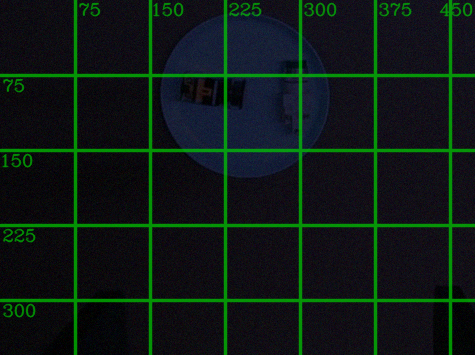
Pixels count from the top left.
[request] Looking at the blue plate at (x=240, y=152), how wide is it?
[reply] 7.4 in
